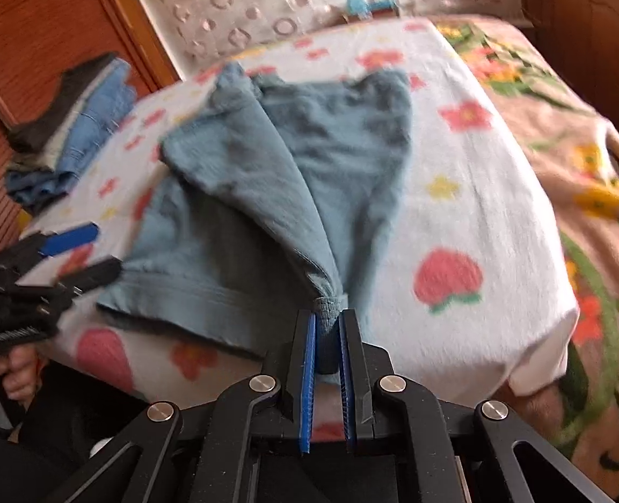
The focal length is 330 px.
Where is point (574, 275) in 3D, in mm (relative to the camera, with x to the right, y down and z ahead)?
(362, 38, 355)

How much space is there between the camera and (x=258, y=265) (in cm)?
18.7

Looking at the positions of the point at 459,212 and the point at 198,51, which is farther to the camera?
the point at 198,51

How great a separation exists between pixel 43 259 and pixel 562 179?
667 millimetres

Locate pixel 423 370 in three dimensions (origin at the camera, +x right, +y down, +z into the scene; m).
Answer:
(0.050, 0.053, 0.137)

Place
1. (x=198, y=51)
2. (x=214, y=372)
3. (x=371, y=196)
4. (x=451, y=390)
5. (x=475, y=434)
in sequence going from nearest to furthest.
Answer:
(x=475, y=434)
(x=451, y=390)
(x=214, y=372)
(x=371, y=196)
(x=198, y=51)

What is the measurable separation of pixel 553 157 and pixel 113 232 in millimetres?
661

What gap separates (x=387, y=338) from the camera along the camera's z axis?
0.488ft

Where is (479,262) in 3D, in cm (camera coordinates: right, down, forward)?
(8.6, 0.6, 15.6)

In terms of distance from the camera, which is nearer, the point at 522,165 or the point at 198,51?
the point at 522,165

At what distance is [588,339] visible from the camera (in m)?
0.301

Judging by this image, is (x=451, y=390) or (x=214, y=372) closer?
(x=451, y=390)

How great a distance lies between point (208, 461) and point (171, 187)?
0.234 meters

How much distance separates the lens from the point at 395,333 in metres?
0.149

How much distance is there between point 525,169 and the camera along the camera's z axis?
18.1 cm

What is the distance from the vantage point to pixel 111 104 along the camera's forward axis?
17.13 inches

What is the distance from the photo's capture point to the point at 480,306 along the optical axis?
0.141 m

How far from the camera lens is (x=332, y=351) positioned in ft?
0.394

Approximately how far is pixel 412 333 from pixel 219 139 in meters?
0.210

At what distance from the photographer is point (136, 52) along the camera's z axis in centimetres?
112.6

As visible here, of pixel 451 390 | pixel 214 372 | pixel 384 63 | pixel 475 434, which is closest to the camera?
pixel 475 434

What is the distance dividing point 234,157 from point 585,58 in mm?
1682

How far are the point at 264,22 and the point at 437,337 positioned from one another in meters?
2.238
